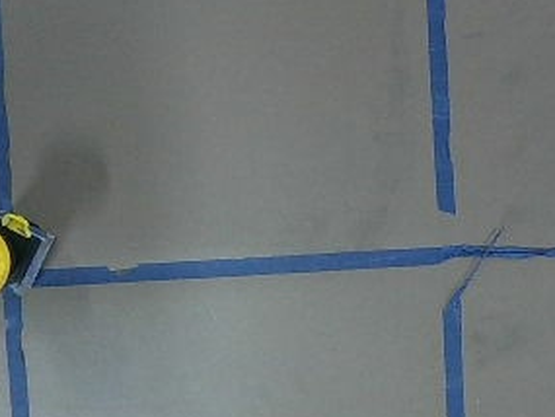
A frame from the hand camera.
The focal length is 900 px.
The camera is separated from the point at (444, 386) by 0.50 meters.
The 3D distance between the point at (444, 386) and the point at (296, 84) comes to 0.19 meters.
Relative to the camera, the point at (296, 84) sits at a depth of 0.50 meters.
